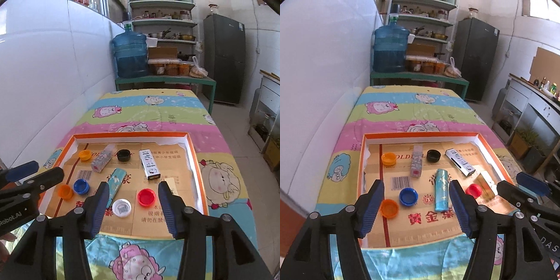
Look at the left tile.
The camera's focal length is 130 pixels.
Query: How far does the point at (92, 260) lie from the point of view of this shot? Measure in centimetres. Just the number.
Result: 12.6
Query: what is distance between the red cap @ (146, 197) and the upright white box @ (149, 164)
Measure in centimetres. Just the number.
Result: 6.5
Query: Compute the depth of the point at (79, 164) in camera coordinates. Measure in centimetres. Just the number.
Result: 27.9
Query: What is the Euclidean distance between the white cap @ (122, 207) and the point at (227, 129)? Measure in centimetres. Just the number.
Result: 148.2
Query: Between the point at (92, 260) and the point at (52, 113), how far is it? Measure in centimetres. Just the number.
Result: 40.1
